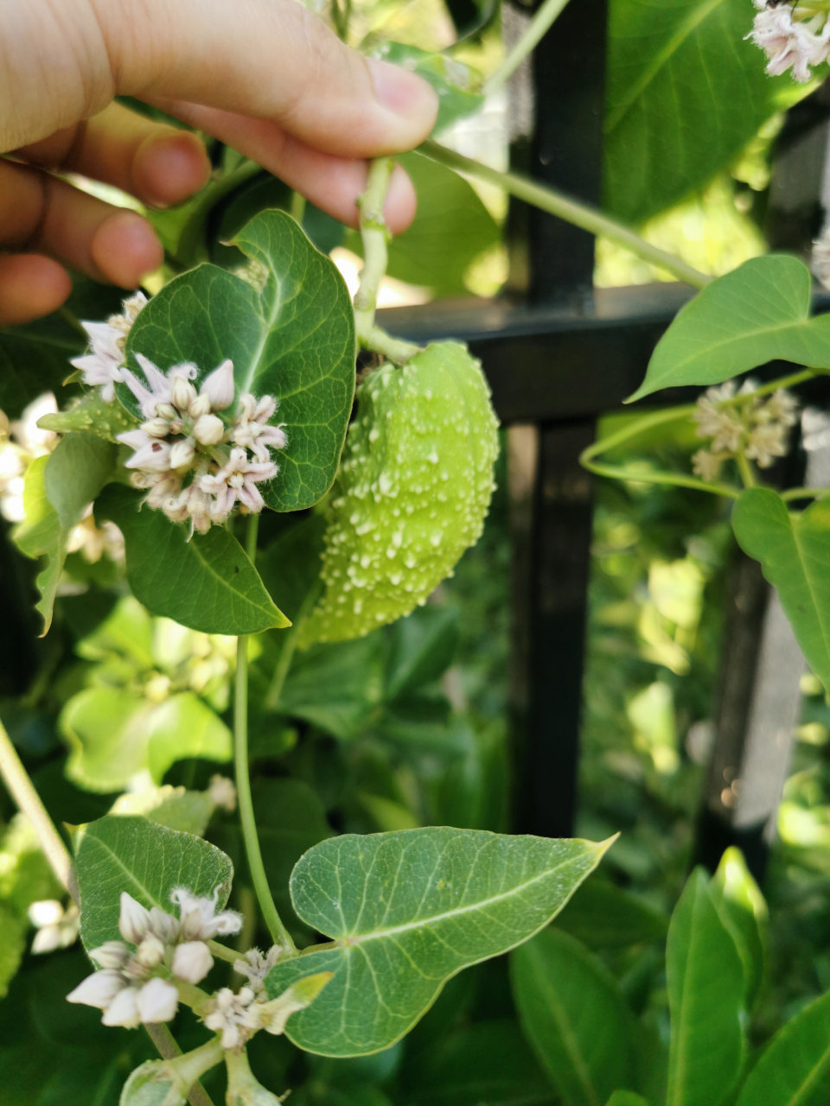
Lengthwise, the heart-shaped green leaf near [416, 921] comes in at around 0.068 m.
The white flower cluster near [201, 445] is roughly 0.036 m across.
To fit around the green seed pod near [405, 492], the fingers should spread 0.033 m.
